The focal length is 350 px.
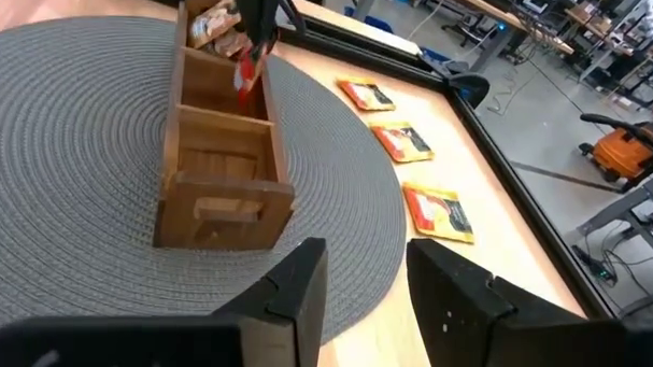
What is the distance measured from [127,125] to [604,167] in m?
3.929

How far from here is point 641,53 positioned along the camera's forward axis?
14.342 feet

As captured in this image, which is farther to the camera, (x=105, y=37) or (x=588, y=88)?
(x=588, y=88)

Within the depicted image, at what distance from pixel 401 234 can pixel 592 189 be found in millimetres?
3190

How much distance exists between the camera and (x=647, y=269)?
2229 millimetres

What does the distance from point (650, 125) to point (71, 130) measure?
165.57 inches

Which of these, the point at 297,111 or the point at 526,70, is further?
the point at 526,70

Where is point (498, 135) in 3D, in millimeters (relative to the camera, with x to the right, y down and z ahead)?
(1339, -377, 2670)

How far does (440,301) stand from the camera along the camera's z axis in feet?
0.256

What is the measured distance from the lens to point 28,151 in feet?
0.736

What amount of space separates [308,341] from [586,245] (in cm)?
266.1

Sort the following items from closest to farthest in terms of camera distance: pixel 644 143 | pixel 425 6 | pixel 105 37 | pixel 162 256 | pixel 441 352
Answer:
pixel 441 352, pixel 162 256, pixel 105 37, pixel 644 143, pixel 425 6

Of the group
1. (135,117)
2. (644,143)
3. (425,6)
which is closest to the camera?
(135,117)

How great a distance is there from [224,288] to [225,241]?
3.0 cm

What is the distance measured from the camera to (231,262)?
232 millimetres

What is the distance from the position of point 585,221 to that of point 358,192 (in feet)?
8.774

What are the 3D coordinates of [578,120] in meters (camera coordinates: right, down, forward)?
(2.915, -0.736, 3.938)

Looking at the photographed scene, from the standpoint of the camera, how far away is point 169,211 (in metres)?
0.195

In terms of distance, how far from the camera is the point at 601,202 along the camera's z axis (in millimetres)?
2660

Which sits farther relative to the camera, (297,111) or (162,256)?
(297,111)

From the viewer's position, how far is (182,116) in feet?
0.793

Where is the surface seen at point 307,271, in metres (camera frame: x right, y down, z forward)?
(-0.004, 0.019, 0.076)

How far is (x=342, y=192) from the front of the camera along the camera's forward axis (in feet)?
1.061
